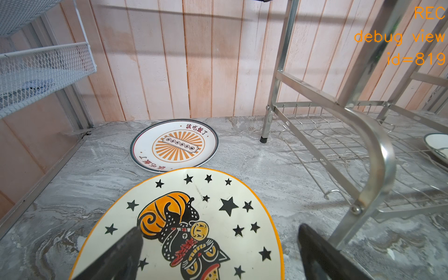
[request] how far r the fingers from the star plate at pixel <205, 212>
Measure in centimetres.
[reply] 13.5 centimetres
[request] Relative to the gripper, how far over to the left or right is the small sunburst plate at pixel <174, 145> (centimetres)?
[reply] left 9.5 centimetres
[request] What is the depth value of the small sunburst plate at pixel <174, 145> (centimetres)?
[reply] 34.3 centimetres
